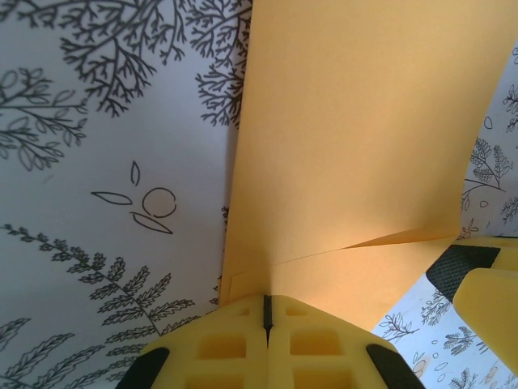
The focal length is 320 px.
The lateral correction needed for the thin bright orange paper sheet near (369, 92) is to the right.
In the wrist camera image, the vertical offset of the thin bright orange paper sheet from the gripper's pointing line is 60 millimeters up.
From where the picture was taken, the thin bright orange paper sheet is about 85 millimeters away.
